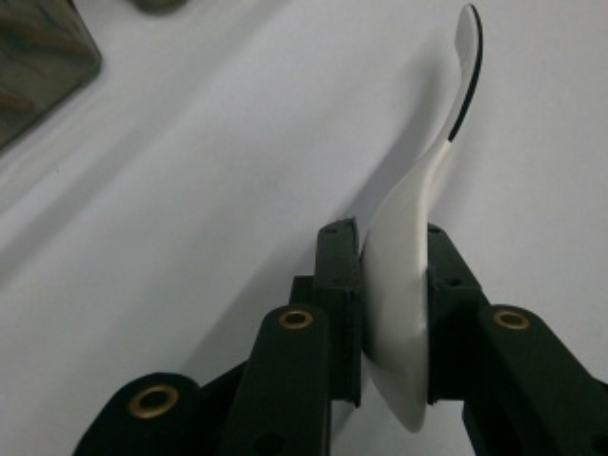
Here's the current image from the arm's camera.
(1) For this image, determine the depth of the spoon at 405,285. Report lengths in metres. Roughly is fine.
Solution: About 0.08 metres.
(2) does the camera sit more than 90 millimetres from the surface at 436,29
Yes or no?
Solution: Yes
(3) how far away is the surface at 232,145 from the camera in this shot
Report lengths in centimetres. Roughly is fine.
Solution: Looks like 14 centimetres.
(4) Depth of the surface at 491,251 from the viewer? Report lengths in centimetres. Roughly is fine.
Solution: I'd say 12 centimetres.
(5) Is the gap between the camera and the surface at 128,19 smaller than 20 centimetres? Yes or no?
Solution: Yes
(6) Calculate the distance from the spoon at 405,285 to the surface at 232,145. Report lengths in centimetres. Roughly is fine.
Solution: 8 centimetres or so.
